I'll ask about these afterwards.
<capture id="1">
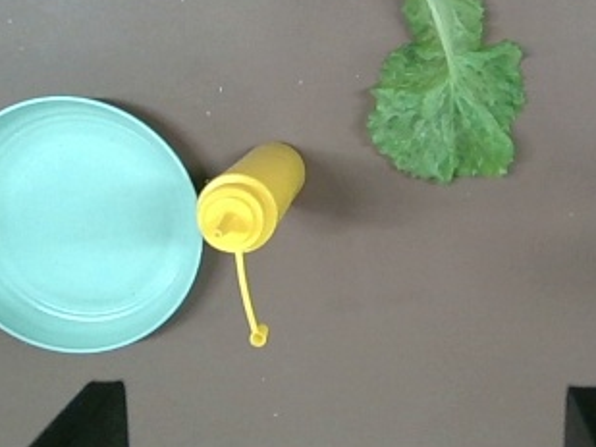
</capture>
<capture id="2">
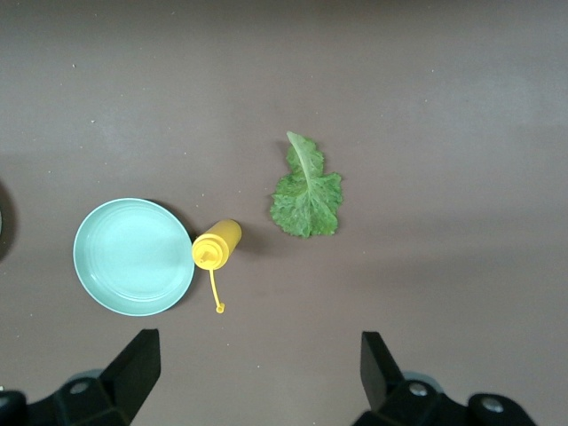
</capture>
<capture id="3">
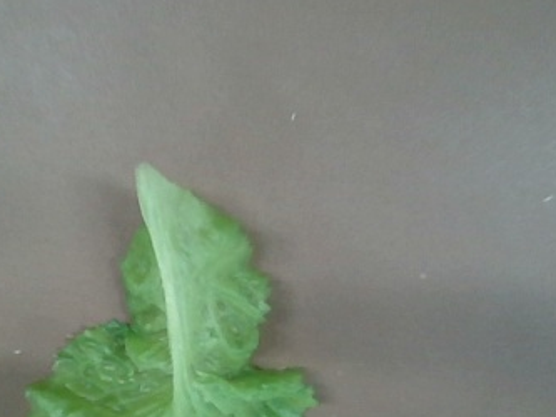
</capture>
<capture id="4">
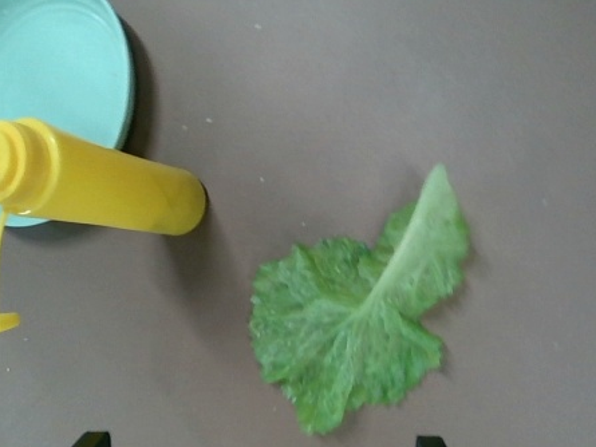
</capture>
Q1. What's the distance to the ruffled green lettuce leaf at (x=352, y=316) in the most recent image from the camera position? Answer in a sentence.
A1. From where the picture was taken, the ruffled green lettuce leaf at (x=352, y=316) in the most recent image is about 11.9 inches away.

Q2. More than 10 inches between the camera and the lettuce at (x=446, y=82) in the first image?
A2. yes

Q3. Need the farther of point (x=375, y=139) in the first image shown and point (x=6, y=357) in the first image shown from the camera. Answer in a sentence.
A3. When point (x=375, y=139) in the first image shown and point (x=6, y=357) in the first image shown are compared by camera distance, the farther is point (x=6, y=357) in the first image shown.

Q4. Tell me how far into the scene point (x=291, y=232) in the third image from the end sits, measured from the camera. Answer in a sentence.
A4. The distance between the lens and point (x=291, y=232) in the third image from the end is 22.4 inches.

